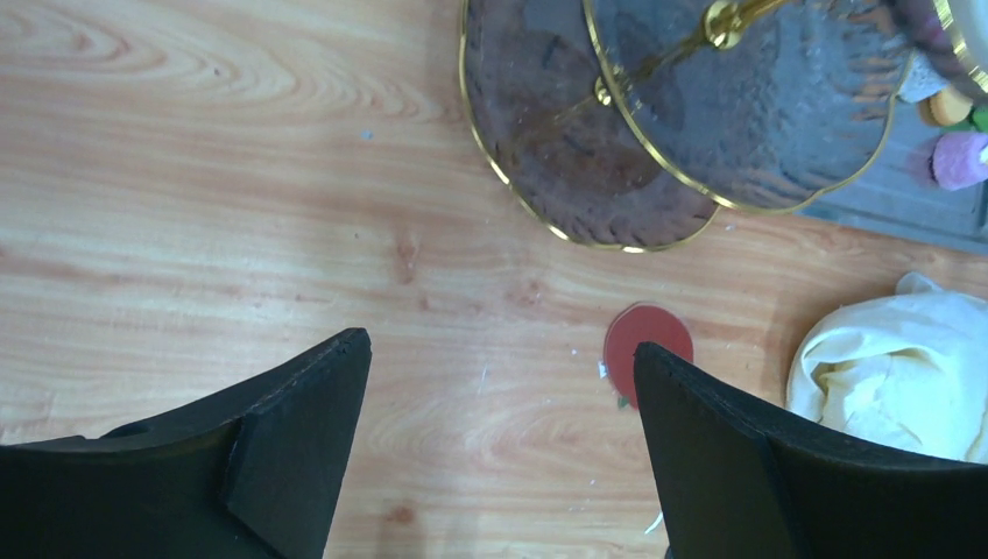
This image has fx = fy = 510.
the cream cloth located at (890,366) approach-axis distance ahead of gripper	11.9 cm
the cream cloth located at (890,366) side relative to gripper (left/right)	right
